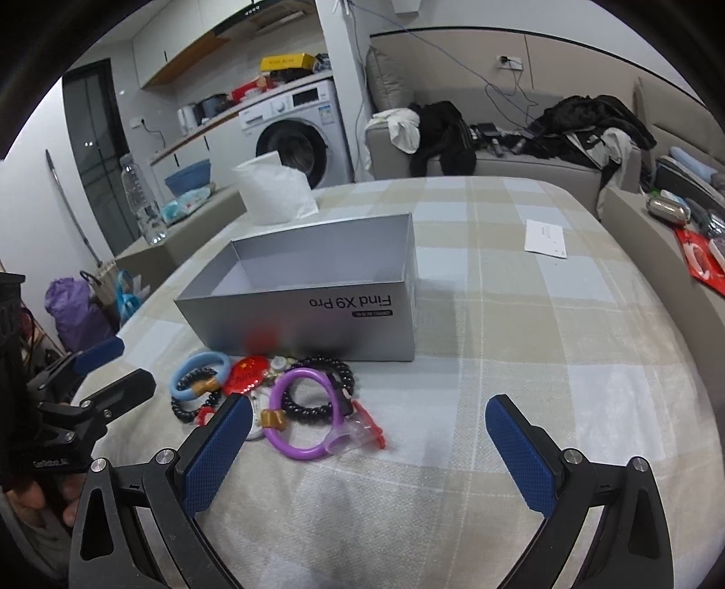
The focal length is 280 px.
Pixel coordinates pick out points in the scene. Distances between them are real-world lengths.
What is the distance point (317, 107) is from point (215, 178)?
0.935 meters

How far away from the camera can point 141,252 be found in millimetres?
455

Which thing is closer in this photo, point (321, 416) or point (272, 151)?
point (321, 416)

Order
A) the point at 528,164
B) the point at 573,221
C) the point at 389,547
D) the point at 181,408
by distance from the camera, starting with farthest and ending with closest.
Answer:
the point at 528,164 → the point at 573,221 → the point at 181,408 → the point at 389,547

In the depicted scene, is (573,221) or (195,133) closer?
(573,221)

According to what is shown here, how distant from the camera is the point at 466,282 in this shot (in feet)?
0.761

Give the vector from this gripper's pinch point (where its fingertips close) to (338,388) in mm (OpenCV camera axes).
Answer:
(-19, 3, 17)

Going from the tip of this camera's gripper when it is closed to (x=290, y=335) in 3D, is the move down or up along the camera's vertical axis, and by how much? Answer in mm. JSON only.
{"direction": "up", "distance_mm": 22}

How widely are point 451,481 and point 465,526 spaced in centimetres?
2.6

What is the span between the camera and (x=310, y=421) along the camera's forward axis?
0.518 feet

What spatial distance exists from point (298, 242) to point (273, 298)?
0.322 ft

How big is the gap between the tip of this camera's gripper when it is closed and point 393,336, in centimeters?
4.3

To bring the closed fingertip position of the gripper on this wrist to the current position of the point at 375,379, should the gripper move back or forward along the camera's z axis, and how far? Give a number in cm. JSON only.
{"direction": "forward", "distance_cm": 4.5}

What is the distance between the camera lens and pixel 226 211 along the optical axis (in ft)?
1.856

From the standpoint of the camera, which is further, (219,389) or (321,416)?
(219,389)

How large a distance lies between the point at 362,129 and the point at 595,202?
1.183 meters

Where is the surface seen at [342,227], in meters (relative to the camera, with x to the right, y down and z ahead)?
(-0.023, -0.072, 0.221)

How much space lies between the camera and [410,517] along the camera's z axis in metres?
0.107

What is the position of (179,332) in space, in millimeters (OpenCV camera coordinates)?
(-213, 20, 256)

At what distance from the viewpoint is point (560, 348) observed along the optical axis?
0.160 metres

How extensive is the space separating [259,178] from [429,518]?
50.2 centimetres

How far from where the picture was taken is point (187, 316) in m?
0.193

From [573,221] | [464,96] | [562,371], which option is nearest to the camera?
[562,371]

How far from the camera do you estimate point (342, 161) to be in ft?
4.324

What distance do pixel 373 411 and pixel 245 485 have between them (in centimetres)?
9.0

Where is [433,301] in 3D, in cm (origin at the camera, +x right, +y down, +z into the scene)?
(5.0, -1.0, 22.1)

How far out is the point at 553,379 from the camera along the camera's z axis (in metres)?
0.145
